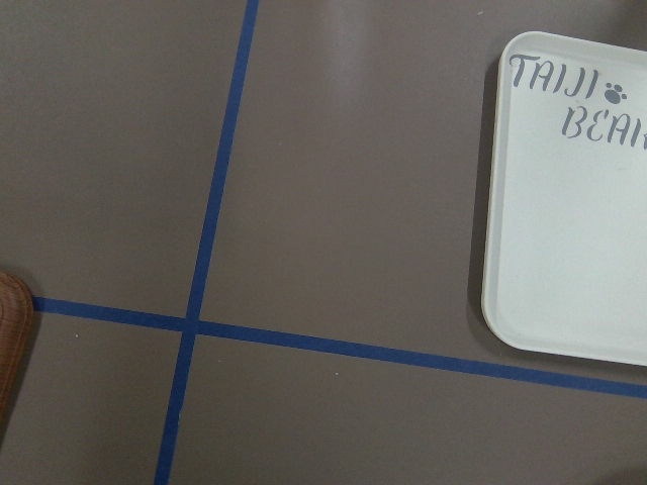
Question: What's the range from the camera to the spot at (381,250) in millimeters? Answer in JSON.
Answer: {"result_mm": 368}

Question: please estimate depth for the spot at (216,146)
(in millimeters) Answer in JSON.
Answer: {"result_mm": 372}

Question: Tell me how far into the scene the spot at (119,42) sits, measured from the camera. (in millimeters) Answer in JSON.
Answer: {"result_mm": 381}

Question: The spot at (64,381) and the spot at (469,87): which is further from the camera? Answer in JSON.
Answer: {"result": "spot at (469,87)"}

